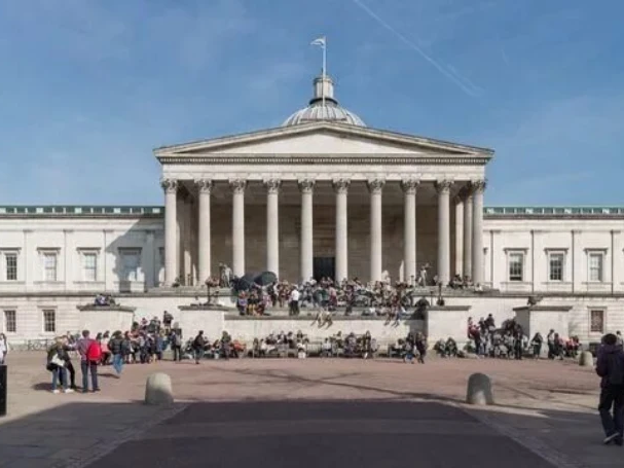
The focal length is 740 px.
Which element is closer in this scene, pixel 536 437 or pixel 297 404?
pixel 536 437

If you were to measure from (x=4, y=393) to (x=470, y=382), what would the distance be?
11199mm

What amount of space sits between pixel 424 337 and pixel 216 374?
13.6 m

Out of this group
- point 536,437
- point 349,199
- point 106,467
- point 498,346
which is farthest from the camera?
point 349,199

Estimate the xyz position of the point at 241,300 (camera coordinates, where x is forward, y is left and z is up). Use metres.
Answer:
(45.02, 4.32, -4.07)

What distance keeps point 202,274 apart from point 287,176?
984cm

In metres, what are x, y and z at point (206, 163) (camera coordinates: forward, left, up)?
(56.46, 8.09, 5.43)

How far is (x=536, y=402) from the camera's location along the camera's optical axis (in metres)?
19.5

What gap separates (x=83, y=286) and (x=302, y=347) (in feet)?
116

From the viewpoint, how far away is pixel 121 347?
28.1 meters

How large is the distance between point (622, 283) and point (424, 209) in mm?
19096

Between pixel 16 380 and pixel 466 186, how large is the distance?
39.1 metres

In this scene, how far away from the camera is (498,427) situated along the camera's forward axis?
1503cm

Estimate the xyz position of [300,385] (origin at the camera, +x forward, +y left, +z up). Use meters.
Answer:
(23.76, 0.36, -4.87)

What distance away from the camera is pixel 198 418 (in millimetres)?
16434

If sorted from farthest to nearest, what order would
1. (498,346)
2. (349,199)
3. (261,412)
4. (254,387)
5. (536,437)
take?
(349,199)
(498,346)
(254,387)
(261,412)
(536,437)

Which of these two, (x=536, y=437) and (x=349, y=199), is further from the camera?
(x=349, y=199)

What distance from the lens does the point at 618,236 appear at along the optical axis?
66.6 meters

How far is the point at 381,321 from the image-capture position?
42804 millimetres

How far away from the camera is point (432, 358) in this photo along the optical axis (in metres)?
37.3

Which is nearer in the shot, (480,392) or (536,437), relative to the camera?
(536,437)

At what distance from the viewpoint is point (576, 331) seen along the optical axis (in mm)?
63420

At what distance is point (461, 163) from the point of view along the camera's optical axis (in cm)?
5601
